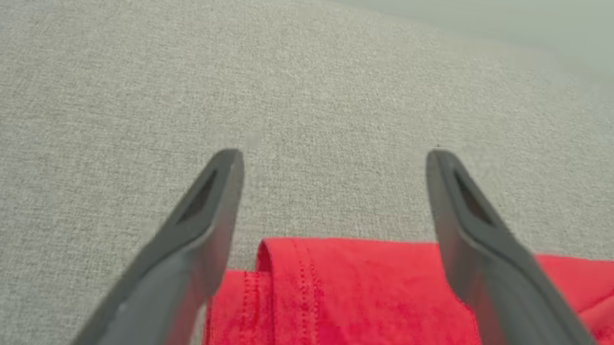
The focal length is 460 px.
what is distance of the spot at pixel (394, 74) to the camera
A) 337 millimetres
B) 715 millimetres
A

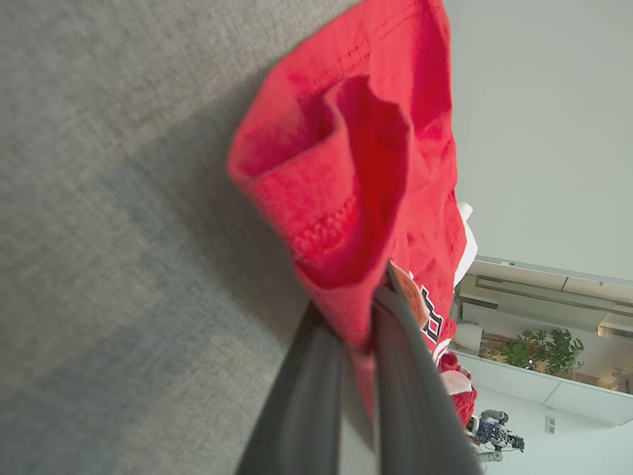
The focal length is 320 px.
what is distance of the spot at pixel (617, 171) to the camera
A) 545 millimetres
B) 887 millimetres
A

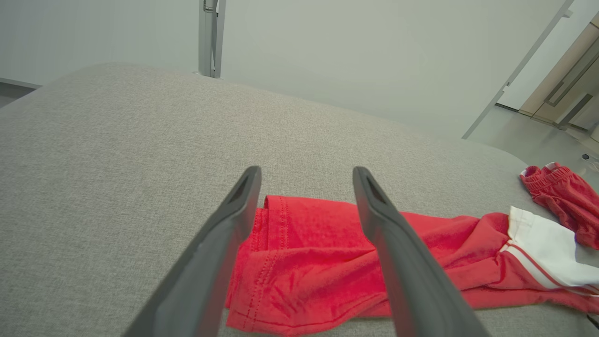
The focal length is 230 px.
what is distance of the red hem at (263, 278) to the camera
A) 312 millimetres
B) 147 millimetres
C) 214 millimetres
B

